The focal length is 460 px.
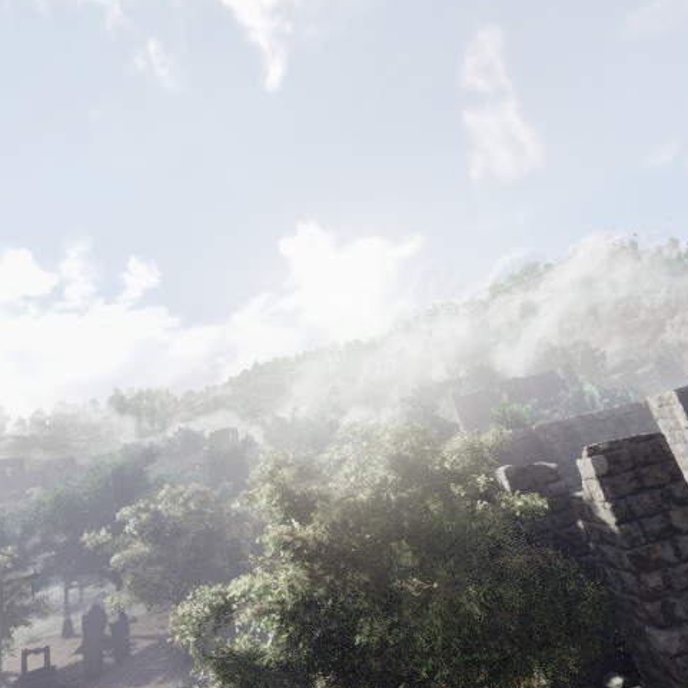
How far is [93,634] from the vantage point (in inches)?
1090

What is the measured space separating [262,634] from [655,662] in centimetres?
2660

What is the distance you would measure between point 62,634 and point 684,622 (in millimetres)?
46569

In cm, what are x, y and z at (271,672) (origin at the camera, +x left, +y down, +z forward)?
(131, 582, 870)

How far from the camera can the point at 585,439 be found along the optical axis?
21913mm

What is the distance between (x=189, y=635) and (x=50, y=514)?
33.7 m

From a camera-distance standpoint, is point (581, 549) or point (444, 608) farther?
point (581, 549)

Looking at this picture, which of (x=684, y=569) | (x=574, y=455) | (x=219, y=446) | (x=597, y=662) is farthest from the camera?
(x=219, y=446)

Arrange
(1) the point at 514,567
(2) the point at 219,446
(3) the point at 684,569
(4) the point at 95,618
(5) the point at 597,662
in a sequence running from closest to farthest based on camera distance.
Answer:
(3) the point at 684,569 → (1) the point at 514,567 → (5) the point at 597,662 → (4) the point at 95,618 → (2) the point at 219,446

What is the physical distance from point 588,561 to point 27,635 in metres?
47.2

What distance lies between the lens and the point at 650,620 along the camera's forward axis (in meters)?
6.93

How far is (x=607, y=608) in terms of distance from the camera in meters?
8.34

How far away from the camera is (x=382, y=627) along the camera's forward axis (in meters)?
6.69

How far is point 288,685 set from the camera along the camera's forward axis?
327 inches

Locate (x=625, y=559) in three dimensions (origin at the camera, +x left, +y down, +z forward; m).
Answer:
(-4.17, 3.17, 7.13)

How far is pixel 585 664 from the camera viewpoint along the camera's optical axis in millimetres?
10667

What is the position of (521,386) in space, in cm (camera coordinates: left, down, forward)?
(-2698, 631, 7082)

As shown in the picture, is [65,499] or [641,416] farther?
[65,499]

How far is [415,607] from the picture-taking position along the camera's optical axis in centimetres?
671

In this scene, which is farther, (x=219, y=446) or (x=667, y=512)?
(x=219, y=446)

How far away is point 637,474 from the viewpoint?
7.30 metres

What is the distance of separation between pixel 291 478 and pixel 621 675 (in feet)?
27.0

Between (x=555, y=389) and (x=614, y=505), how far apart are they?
261 ft
